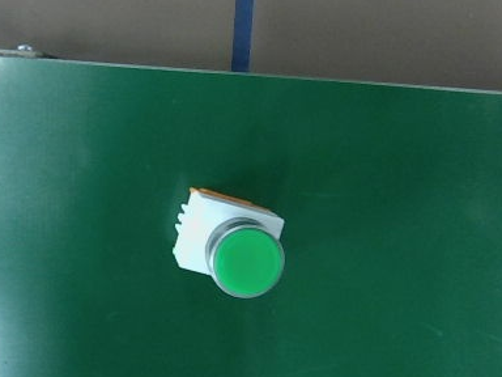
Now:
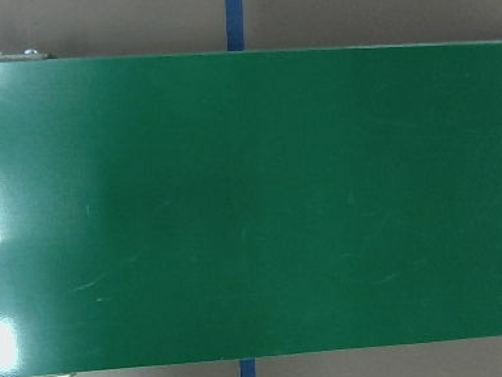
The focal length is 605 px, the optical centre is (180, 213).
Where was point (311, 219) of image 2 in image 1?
[301, 254]
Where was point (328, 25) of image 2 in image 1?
[338, 53]
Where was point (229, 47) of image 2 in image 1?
[233, 67]
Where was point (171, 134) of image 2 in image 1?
[166, 150]
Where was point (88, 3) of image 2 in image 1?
[93, 0]
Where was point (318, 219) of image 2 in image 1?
[308, 254]
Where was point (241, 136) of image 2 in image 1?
[238, 161]
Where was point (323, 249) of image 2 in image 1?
[309, 286]
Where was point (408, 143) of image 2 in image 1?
[408, 186]
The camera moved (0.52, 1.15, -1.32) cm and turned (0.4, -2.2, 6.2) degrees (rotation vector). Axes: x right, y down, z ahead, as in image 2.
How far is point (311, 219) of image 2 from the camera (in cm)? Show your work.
In image 1: (301, 254)
Lens distortion: small
With the camera's turn undone = (301, 254) rotated by (-0.4, 2.2, -6.2) degrees = (329, 244)
Shift in y = 244 - 219 = 25 px
Pixels from centre = 244 - 213 = 31 px
Depth = (focal length * move down - pixels from centre * move ahead) / shift = (605 * 1.15 - 31 * (-1.32)) / 25 = (695.75 - (-40.92)) / 25 = 736.67 / 25 = 29.5 cm
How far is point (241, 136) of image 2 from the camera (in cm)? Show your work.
In image 1: (238, 161)
Lens distortion: small
With the camera's turn undone = (238, 161) rotated by (-0.4, 2.2, -6.2) degrees = (256, 158)
Shift in y = 158 - 136 = 22 px
Pixels from centre = 158 - 213 = -55 px
Depth = (focal length * move down - pixels from centre * move ahead) / shift = (605 * 1.15 - (-55) * (-1.32)) / 22 = (695.75 - 72.6) / 22 = 623.15 / 22 = 28.3 cm
